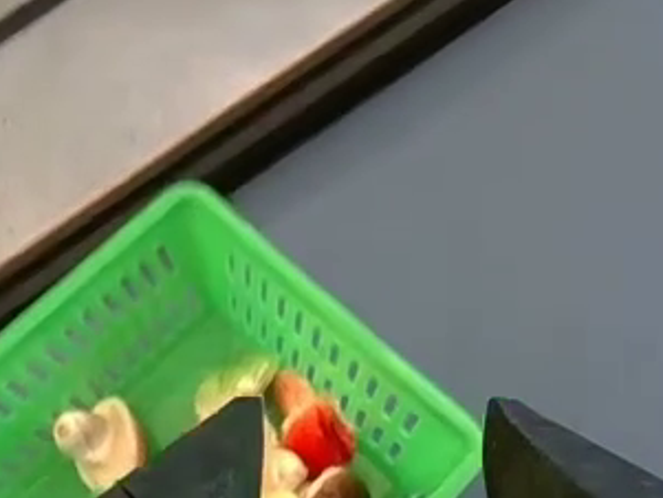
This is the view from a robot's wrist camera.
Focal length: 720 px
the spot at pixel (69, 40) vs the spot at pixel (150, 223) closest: The spot at pixel (150, 223)
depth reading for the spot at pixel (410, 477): 20 cm
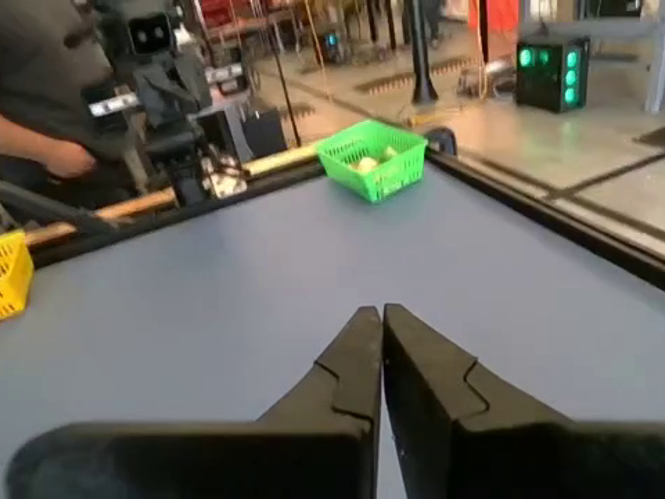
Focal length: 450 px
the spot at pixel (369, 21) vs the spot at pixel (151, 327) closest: The spot at pixel (151, 327)
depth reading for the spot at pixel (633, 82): 327 cm
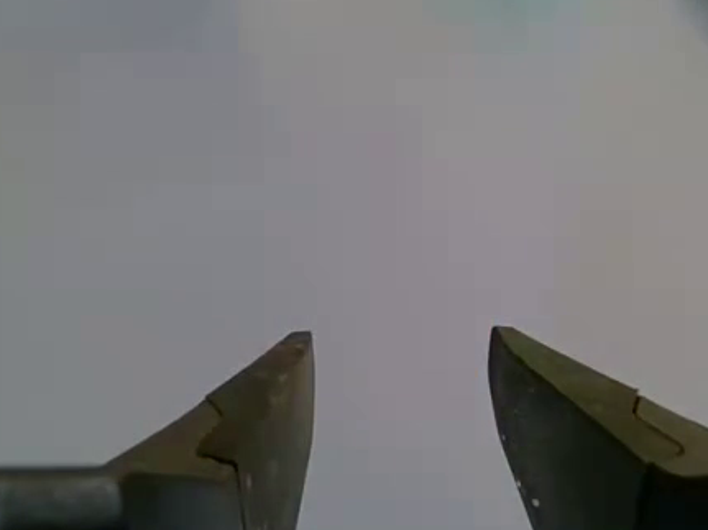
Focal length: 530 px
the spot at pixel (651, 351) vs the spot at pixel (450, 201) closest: The spot at pixel (651, 351)
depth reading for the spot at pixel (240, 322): 28 cm
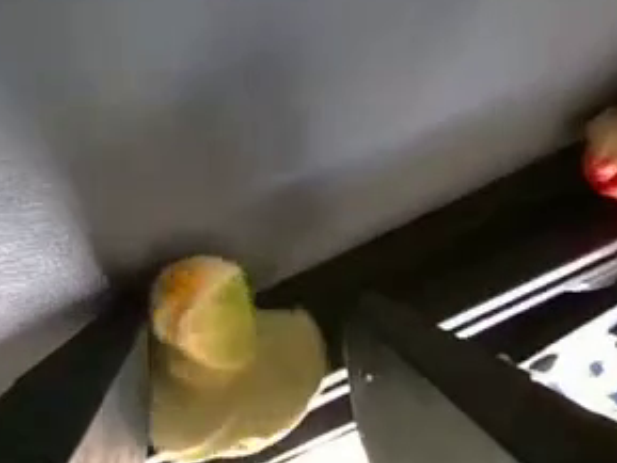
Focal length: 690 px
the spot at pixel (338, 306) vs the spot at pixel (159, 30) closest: The spot at pixel (159, 30)
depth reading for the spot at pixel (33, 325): 9 cm
